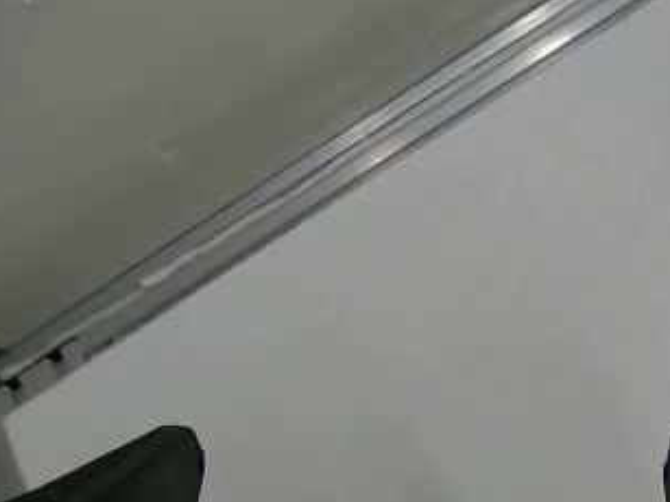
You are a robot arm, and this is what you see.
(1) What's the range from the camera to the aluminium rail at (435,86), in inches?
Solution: ~18.5 inches
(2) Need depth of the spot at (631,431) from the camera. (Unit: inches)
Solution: ~14.4 inches
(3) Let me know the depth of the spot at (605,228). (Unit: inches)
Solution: ~15.9 inches
